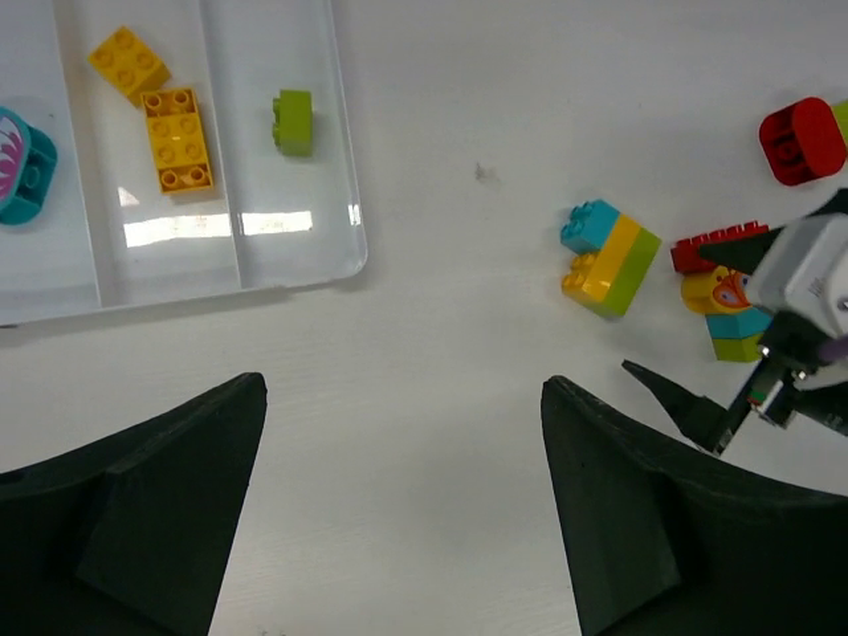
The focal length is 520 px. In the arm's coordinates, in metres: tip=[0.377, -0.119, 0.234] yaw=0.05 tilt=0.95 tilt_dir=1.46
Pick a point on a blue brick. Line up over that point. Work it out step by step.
Blue brick: at (592, 219)
Spot straight below the gripper: (345, 364)
Offset right in the picture ≈ 0.167 m
Offset up in the picture ≈ 0.101 m
Picture right, in the arm's axes = (cos(yaw), sin(yaw)) = (cos(0.05), sin(0.05)) = (0.999, 0.050)
Picture up, in the arm's axes = (-sin(yaw), cos(yaw)) = (-0.050, 0.999)
Move = offset right · picture right + offset up · picture up = 0.167 · (0.999, 0.050) + 0.101 · (-0.050, 0.999) = (0.162, 0.109) m
Goal = tip + move = (0.377, -0.119) + (0.162, 0.109) = (0.539, -0.010) m
Distance to move = √(0.162² + 0.109²) = 0.195 m
Already lined up (within 0.02 m)? 0.195 ≥ 0.02, so no
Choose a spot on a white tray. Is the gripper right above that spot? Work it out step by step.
White tray: at (110, 244)
Spot straight below the gripper: (345, 364)
Offset right in the picture ≈ -0.150 m
Offset up in the picture ≈ 0.078 m
Picture right, in the arm's axes = (cos(yaw), sin(yaw)) = (cos(0.05), sin(0.05)) = (0.999, 0.050)
Picture up, in the arm's axes = (-sin(yaw), cos(yaw)) = (-0.050, 0.999)
Move = offset right · picture right + offset up · picture up = -0.150 · (0.999, 0.050) + 0.078 · (-0.050, 0.999) = (-0.154, 0.070) m
Goal = tip + move = (0.377, -0.119) + (-0.154, 0.070) = (0.223, -0.049) m
Distance to move = √((-0.154)² + 0.070²) = 0.169 m
Lined up (within 0.02 m)? 0.169 ≥ 0.02, so no
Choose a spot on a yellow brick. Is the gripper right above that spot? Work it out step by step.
Yellow brick: at (125, 60)
Spot straight below the gripper: (345, 364)
Offset right in the picture ≈ -0.137 m
Offset up in the picture ≈ 0.185 m
Picture right, in the arm's axes = (cos(yaw), sin(yaw)) = (cos(0.05), sin(0.05)) = (0.999, 0.050)
Picture up, in the arm's axes = (-sin(yaw), cos(yaw)) = (-0.050, 0.999)
Move = offset right · picture right + offset up · picture up = -0.137 · (0.999, 0.050) + 0.185 · (-0.050, 0.999) = (-0.146, 0.178) m
Goal = tip + move = (0.377, -0.119) + (-0.146, 0.178) = (0.231, 0.059) m
Distance to move = √((-0.146)² + 0.178²) = 0.230 m
Lined up (within 0.02 m)? 0.230 ≥ 0.02, so no
